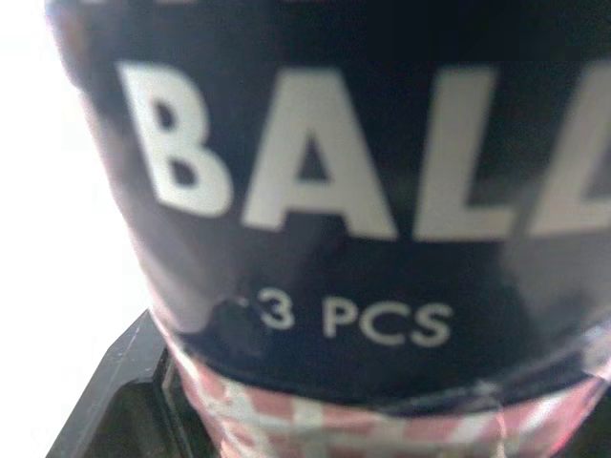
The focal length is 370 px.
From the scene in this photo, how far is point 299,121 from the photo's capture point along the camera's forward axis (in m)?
0.053

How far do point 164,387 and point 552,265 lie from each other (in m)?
0.068

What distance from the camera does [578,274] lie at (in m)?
0.062

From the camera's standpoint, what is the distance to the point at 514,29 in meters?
0.045

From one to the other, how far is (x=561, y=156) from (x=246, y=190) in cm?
4.7

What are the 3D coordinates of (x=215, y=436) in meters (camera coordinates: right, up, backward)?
(-0.016, -0.036, -0.065)

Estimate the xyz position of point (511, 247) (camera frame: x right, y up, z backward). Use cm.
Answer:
(3.2, -0.3, -5.8)

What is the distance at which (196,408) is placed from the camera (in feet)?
0.217

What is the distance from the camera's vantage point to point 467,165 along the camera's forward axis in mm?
53

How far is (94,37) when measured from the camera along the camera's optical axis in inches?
2.16

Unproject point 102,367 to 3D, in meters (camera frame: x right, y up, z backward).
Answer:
(-0.035, -0.023, -0.062)

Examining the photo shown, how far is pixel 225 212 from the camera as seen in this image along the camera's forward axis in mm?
61

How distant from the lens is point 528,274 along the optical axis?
6.1cm

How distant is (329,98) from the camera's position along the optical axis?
0.051m

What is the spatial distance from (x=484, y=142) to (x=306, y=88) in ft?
0.085

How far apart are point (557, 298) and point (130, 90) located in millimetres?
79
